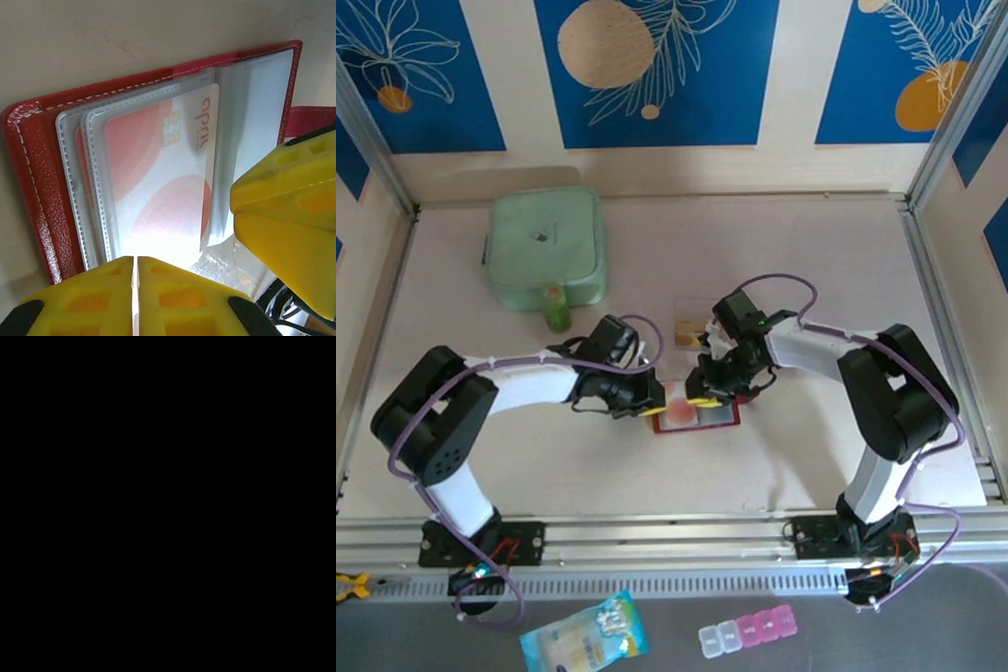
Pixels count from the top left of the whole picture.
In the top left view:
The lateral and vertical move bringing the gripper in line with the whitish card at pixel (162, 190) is 1.0 cm right and 1.9 cm up.
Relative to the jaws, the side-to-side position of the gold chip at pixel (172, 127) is 1.3 cm right.
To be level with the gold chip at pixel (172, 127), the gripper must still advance 2.4 cm.
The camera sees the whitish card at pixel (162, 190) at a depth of 10.5 cm.
